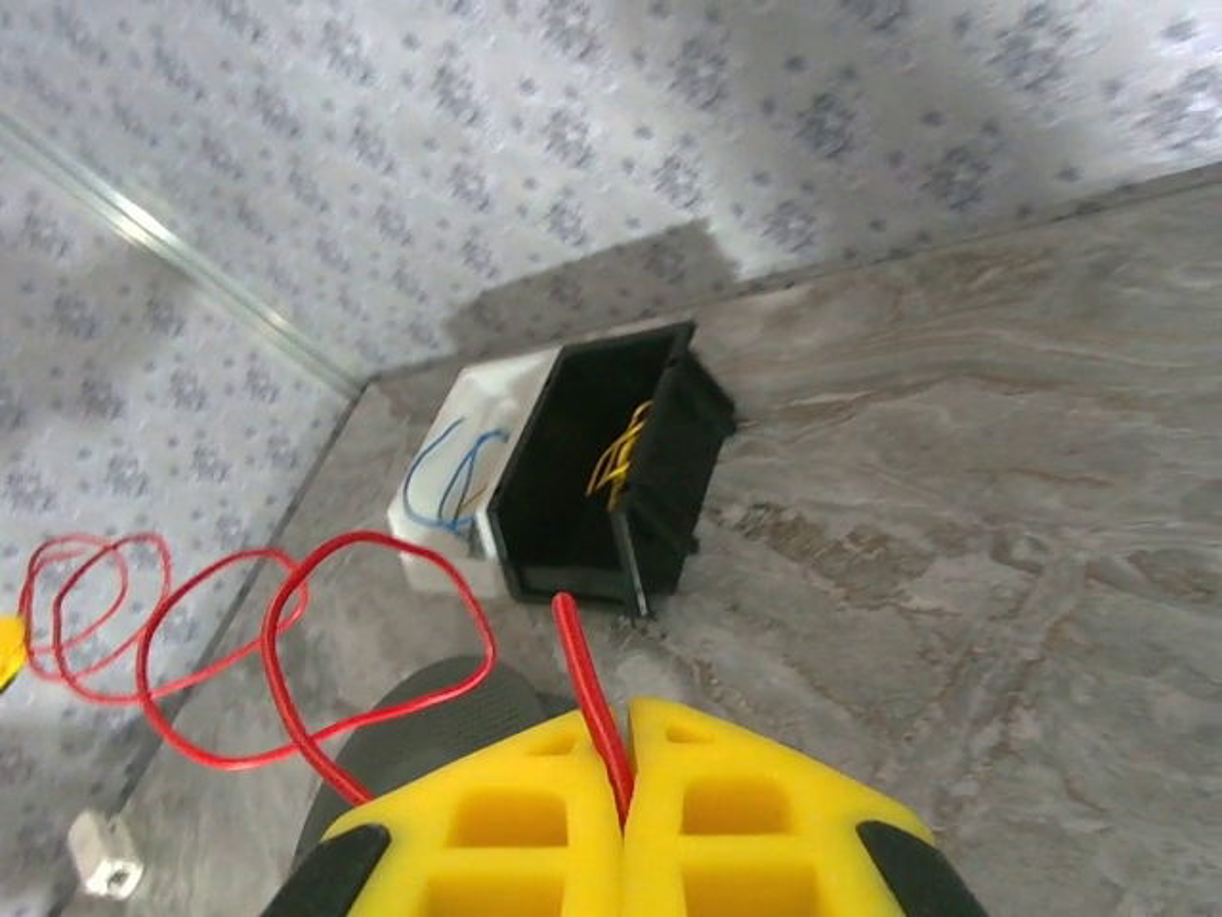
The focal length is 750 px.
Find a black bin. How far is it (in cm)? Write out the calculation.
Position in the image: (558, 543)
Opposite edges: (522, 435), (704, 493)
Size in pixels = √((704 − 522)² + (493 − 435)²) = 191 px
Actual size ≈ 13.1 cm
Depth = focal length × actual size / size in pixels = 750 × 13.1 / 191 = 51.4 cm
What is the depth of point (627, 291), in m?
0.664
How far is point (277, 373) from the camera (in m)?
0.940
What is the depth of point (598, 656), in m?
0.471
